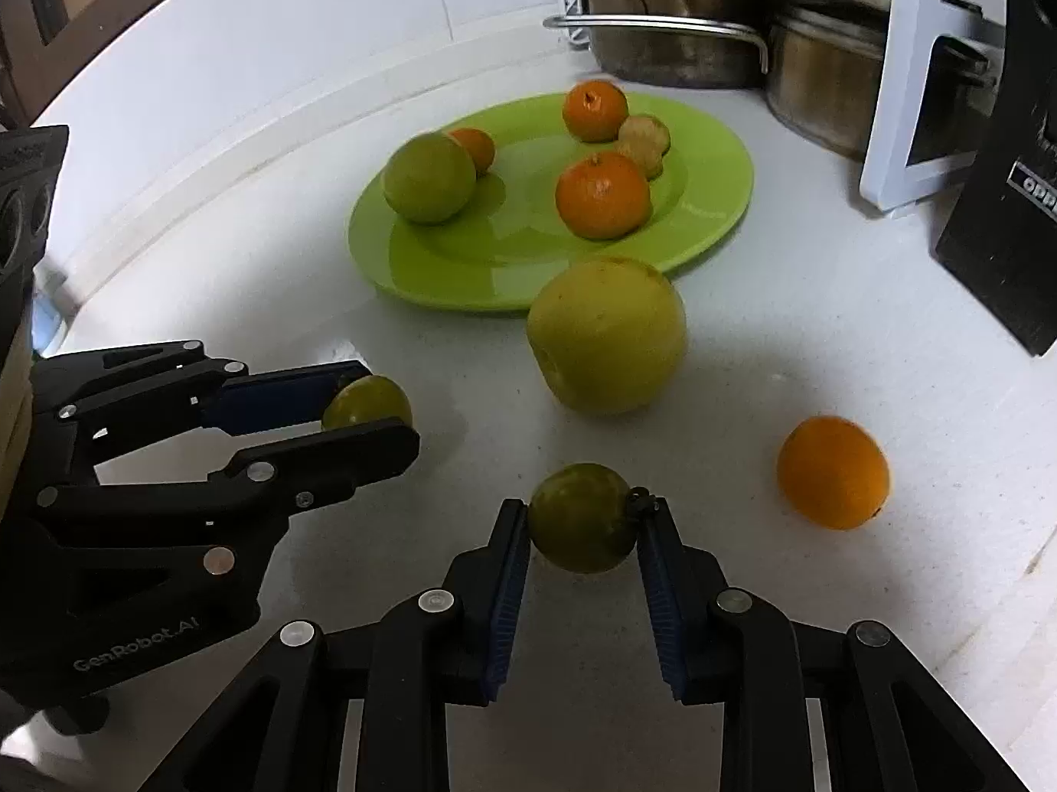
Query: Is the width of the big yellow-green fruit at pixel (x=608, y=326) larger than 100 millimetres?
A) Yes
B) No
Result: B
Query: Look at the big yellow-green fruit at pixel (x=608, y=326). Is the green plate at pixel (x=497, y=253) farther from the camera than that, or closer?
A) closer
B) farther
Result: B
